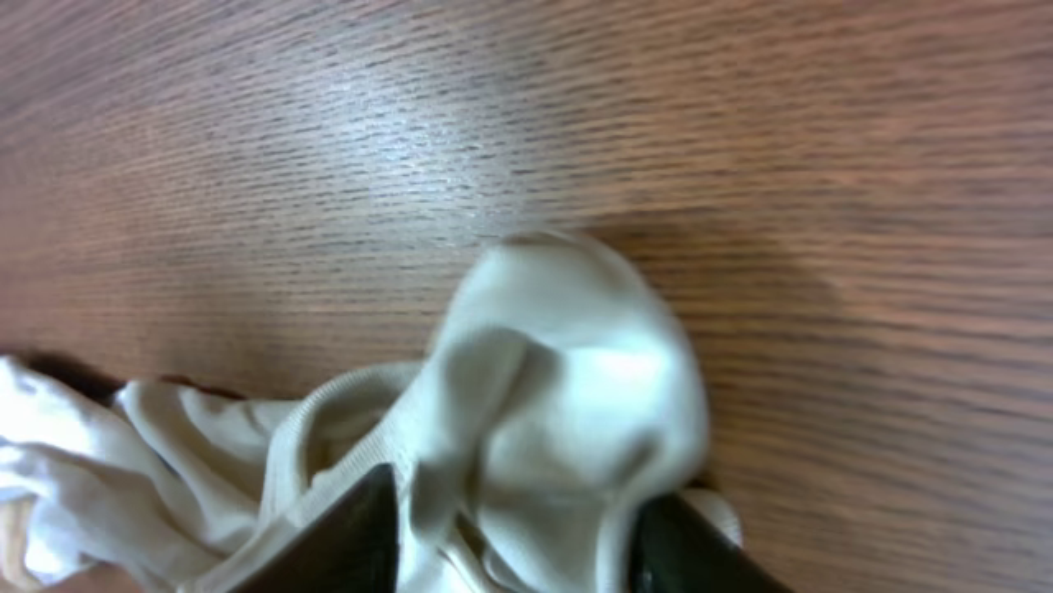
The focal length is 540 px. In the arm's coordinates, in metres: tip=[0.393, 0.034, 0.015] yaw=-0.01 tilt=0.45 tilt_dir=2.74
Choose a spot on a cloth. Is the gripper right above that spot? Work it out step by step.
Cloth: pixel (535, 429)
Where the gripper would land: (529, 478)
Offset right in the image ≈ -0.001 m
Offset up in the image ≈ 0.008 m
Image right, in the arm's axes = (cos(yaw), sin(yaw)) = (cos(-0.01), sin(-0.01)) = (1.000, -0.010)
Image up, in the arm's axes = (-sin(yaw), cos(yaw)) = (0.010, 1.000)
Move = offset right × image right + offset up × image up = -0.001 × (1.000, -0.010) + 0.008 × (0.010, 1.000) = (-0.001, 0.008) m
Target = tip + move = (0.393, 0.034) + (-0.001, 0.008) = (0.392, 0.042) m
Distance to move = √((-0.001)² + 0.008²) = 0.008 m
Lined up (within 0.02 m)? 0.008 < 0.02, so yes
